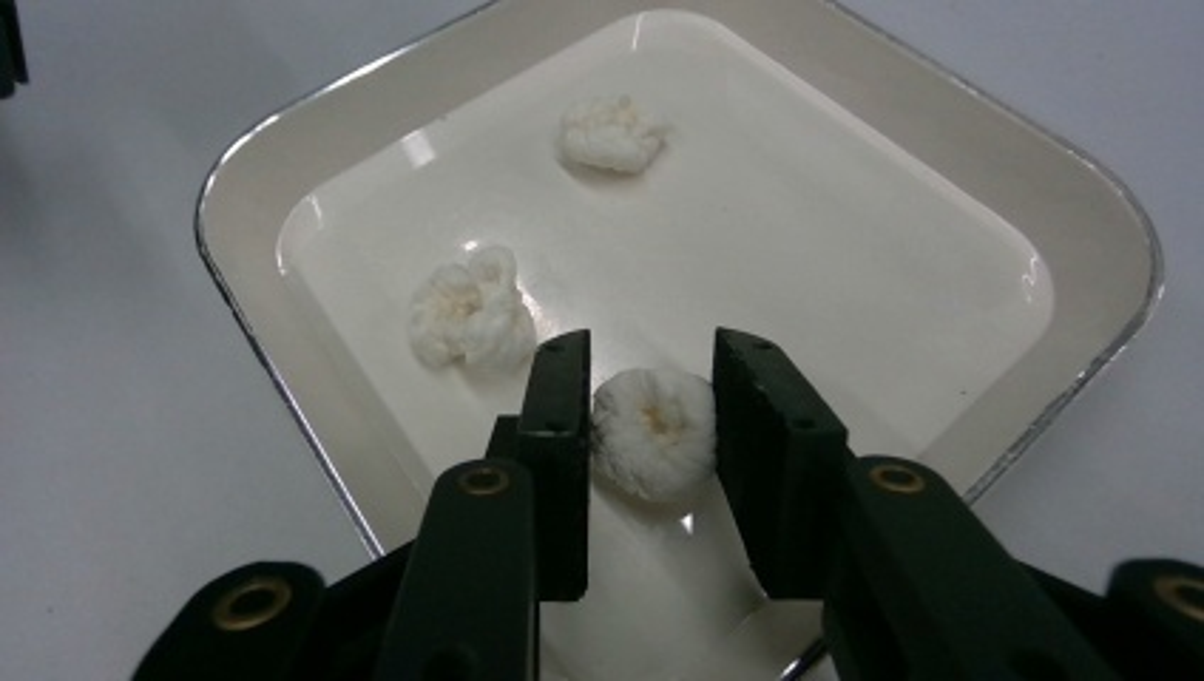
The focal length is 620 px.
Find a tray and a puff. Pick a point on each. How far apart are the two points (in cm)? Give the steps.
Tray: at (242, 183), depth ≈ 13.6 cm
Puff: at (654, 427), depth ≈ 8.8 cm
Difference in the image plane ≈ 9.9 cm
Depth difference = 13.6 - 8.8 = 4.8 cm
Distance = √(difference in the image plane² + depth difference²) = √(9.9² + 4.8²) = 11.0 cm
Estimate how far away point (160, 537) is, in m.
0.113
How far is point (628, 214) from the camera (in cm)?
14.1
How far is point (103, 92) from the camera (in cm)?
17.5
